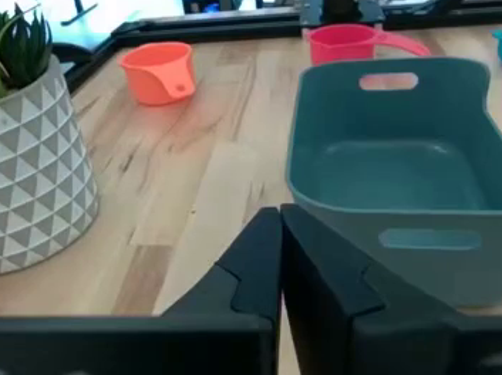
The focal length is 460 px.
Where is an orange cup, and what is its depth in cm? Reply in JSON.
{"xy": [150, 71], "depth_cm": 52.7}
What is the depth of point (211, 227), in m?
0.352
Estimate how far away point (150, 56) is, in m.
0.600
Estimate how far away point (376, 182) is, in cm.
37.5
